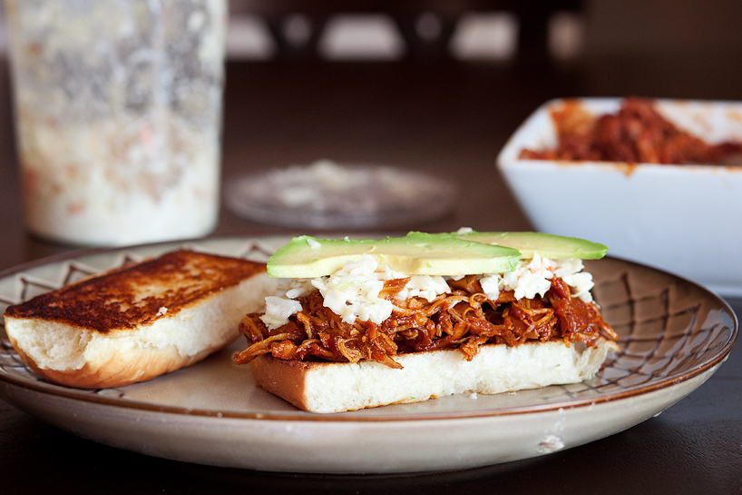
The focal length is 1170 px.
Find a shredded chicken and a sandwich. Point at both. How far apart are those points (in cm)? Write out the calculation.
Shredded chicken: pixel (428, 324), depth ≈ 45.2 cm
Sandwich: pixel (424, 319), depth ≈ 45.1 cm
Gap across the image ≈ 0.3 cm
Depth gap = 45.2 - 45.1 = 0.1 cm
Total distance = sqrt(gap across the image^2 + depth gap^2) = sqrt(0.3^2 + 0.1^2) = 0.3 cm
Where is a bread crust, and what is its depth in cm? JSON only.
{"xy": [426, 376], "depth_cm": 45.3}
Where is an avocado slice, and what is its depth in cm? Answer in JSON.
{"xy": [393, 255], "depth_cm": 45.5}
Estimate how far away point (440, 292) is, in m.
0.457
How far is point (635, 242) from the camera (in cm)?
59.5
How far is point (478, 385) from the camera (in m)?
0.460
